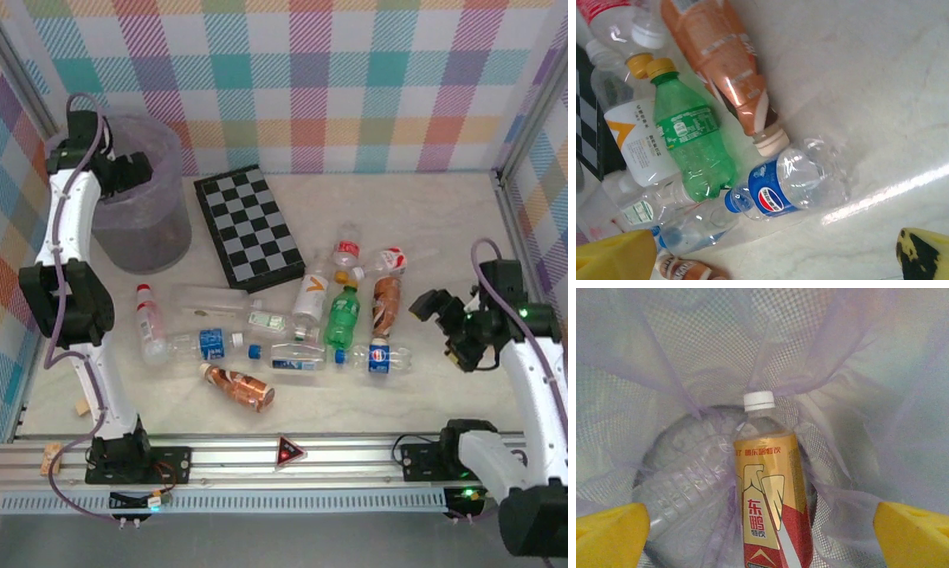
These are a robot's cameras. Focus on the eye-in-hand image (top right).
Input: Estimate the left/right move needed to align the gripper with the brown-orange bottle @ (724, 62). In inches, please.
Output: 1.6 inches to the left
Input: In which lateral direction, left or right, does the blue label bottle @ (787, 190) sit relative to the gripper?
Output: Right
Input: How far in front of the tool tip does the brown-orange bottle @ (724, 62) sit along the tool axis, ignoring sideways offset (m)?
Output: 0.143 metres
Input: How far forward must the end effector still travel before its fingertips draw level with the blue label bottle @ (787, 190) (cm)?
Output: 9.5 centimetres
